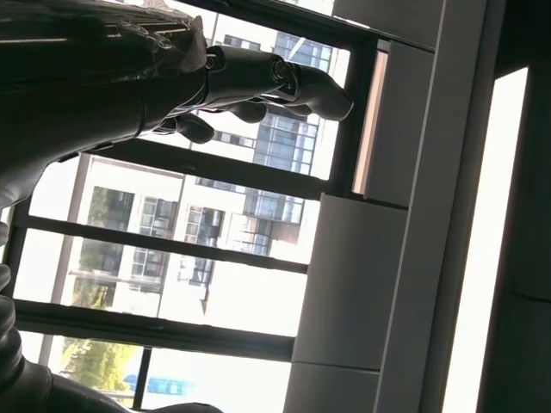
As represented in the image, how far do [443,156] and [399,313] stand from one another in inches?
38.05

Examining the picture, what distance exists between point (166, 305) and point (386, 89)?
74.10 inches

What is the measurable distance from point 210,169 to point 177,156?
21.1cm

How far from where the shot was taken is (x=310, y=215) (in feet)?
7.752

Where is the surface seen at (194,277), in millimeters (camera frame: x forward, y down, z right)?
(2245, 434, -500)

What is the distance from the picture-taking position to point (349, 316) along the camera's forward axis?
2.235m

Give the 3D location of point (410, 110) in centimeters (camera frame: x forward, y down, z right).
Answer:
(231.3, -59.1, 82.5)

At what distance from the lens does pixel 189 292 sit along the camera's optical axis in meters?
2.239

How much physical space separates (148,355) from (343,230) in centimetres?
139.2

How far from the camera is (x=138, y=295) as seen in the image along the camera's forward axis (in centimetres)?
219.4

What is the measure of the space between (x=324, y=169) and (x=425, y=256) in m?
0.798

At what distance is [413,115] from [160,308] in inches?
76.63

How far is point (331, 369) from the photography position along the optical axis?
2.209 meters

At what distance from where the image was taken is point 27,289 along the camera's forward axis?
2.094m

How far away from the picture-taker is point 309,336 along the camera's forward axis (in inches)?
86.45

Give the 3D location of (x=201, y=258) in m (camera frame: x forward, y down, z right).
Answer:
(2.254, 0.319, -0.459)

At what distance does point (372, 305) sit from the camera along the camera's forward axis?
7.406 feet

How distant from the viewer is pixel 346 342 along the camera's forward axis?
87.71 inches
